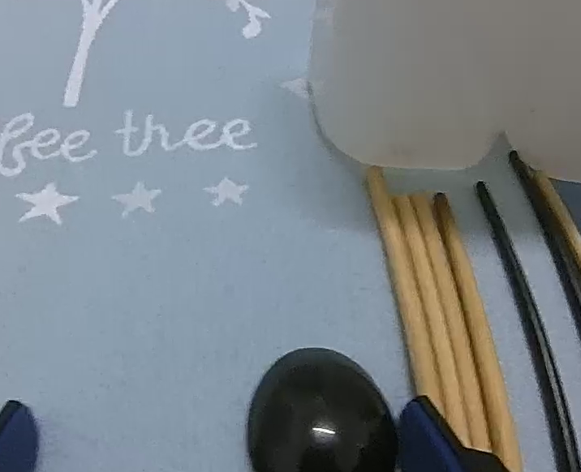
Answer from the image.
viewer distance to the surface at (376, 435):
4.1 in.
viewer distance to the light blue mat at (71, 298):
4.8 in.
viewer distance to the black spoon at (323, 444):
3.9 in.
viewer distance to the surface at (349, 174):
6.3 in.
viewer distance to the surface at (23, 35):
7.4 in.
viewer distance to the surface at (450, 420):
4.5 in.
